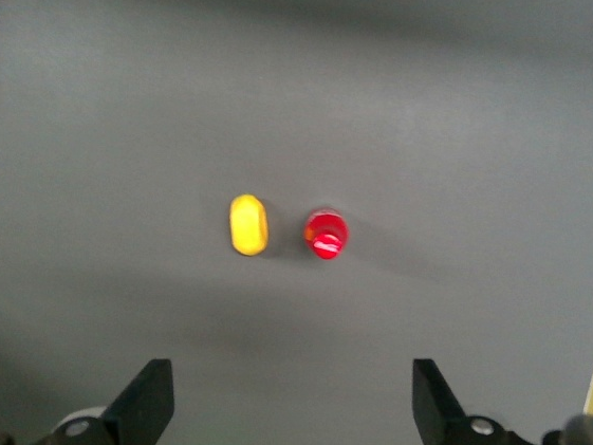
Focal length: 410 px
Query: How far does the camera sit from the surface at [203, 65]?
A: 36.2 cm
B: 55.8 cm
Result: B
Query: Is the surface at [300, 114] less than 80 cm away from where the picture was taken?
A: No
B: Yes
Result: B
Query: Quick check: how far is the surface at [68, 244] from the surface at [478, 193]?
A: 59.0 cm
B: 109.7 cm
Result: A
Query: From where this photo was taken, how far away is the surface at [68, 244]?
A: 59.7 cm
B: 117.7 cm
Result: A
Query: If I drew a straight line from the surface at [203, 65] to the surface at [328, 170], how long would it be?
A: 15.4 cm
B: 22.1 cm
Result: B
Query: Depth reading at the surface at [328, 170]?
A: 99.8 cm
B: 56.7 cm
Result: B
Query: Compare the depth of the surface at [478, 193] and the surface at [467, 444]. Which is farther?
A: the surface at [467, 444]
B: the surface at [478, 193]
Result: B
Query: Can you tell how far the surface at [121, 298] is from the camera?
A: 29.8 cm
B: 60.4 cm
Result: B
